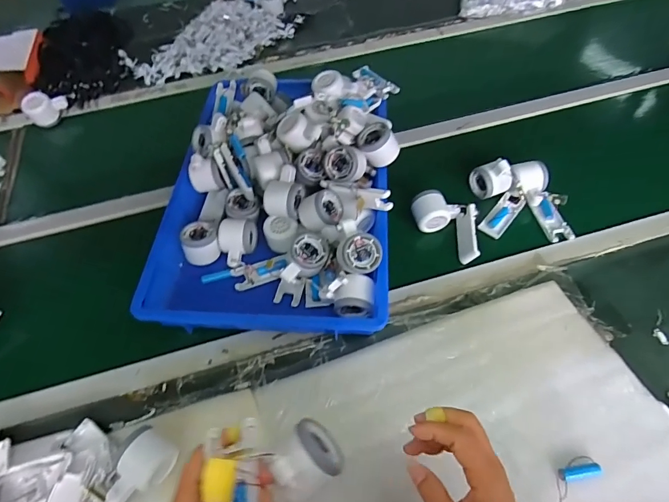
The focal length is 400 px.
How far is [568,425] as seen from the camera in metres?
0.52

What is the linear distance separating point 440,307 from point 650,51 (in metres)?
1.24

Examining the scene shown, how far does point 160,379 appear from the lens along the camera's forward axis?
1.886 feet

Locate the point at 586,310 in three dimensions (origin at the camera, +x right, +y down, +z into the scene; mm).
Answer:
(388, 91, 607)

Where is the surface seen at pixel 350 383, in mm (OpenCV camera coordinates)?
(23, 191, 569)

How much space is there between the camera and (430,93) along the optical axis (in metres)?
1.12

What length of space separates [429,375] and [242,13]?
1011mm

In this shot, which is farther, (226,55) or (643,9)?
(643,9)

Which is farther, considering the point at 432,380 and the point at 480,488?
the point at 432,380

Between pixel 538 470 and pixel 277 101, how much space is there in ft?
2.49

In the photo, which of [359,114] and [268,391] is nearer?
[268,391]

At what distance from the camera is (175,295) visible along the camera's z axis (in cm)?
63.7

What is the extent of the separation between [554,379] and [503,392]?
0.08 meters

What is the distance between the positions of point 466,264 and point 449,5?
32.02 inches

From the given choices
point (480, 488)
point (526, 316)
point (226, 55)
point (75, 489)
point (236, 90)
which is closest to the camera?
point (480, 488)

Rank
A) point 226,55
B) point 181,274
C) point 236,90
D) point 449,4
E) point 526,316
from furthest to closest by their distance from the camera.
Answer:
1. point 449,4
2. point 226,55
3. point 236,90
4. point 181,274
5. point 526,316

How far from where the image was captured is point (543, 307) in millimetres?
596

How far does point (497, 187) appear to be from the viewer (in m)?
0.70

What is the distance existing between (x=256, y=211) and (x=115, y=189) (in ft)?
2.05

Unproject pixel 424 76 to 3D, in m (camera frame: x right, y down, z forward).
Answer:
(0.253, -0.490, 1.107)

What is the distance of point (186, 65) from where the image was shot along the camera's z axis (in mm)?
971

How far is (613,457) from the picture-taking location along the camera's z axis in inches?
19.74

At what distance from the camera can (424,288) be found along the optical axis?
0.64 m
